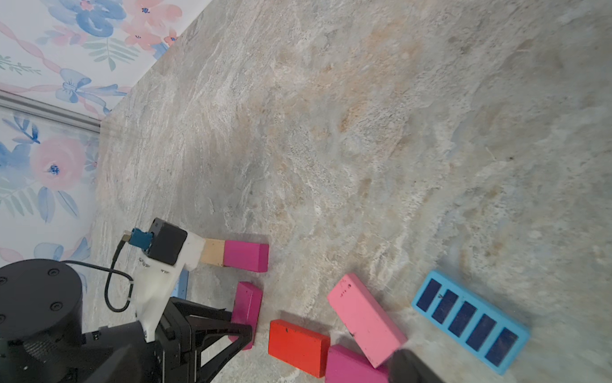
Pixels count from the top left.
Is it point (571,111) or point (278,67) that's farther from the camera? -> point (278,67)
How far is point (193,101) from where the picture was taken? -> 478 millimeters
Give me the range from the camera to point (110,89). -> 698 millimeters
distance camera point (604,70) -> 199 millimeters
